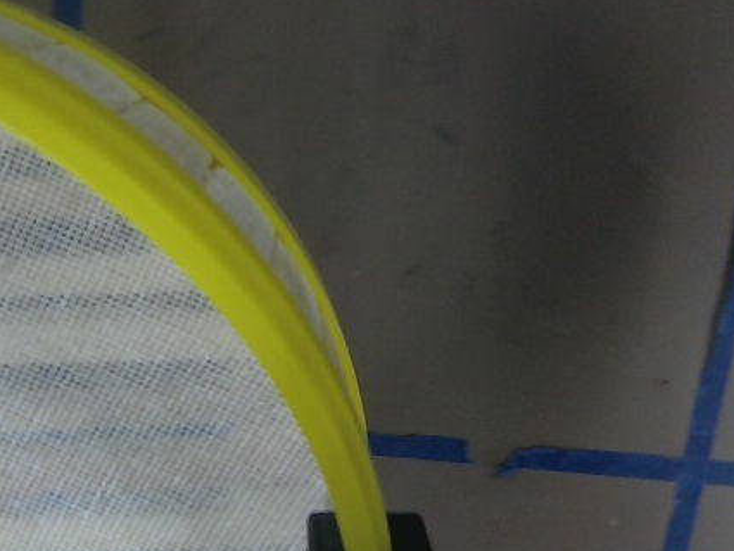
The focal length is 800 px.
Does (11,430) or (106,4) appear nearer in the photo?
(11,430)

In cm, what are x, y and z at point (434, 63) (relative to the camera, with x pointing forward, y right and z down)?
(26.8, 2.2, -7.1)

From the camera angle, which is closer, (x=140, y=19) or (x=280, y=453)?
(x=280, y=453)

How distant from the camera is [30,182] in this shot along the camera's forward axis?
0.144 metres

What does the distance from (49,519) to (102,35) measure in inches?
6.35

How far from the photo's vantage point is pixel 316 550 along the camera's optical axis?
0.467 feet

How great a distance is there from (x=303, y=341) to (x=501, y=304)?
175 mm

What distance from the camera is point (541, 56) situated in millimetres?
269

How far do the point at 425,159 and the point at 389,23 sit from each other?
4.7 cm

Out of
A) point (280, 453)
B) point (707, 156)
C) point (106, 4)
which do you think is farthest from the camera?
point (707, 156)

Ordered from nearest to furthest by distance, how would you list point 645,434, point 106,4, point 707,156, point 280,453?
point 280,453
point 106,4
point 707,156
point 645,434

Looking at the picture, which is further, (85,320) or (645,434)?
(645,434)

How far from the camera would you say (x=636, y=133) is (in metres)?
0.277

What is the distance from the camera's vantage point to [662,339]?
0.969 feet

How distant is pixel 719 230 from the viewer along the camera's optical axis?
0.939 ft

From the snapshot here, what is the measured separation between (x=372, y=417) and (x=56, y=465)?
0.147m

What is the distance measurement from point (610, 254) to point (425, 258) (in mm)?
65

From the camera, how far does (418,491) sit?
30.6 cm

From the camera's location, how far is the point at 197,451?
0.165 meters

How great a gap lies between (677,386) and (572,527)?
6.7 centimetres

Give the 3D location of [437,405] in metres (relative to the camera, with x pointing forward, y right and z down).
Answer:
(0.298, 0.026, 0.048)

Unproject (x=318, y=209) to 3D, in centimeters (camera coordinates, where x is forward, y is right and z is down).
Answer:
(27.8, -1.7, -2.3)

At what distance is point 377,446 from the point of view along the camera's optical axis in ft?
0.986
